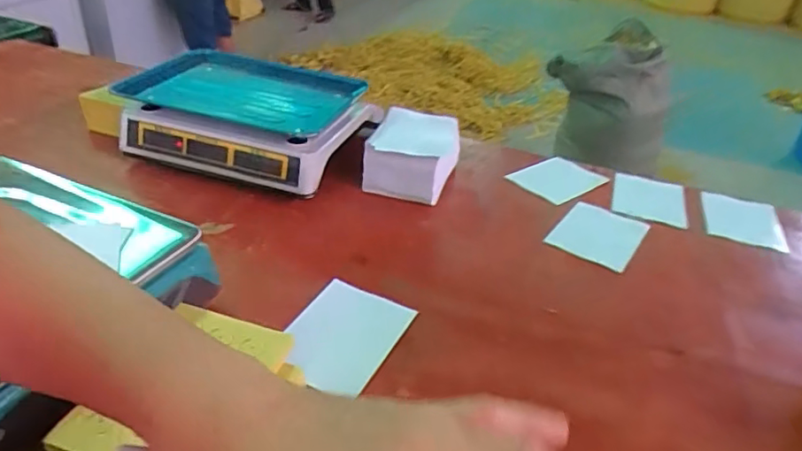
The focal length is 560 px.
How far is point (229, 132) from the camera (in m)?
0.852
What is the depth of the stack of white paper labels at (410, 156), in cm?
89.3
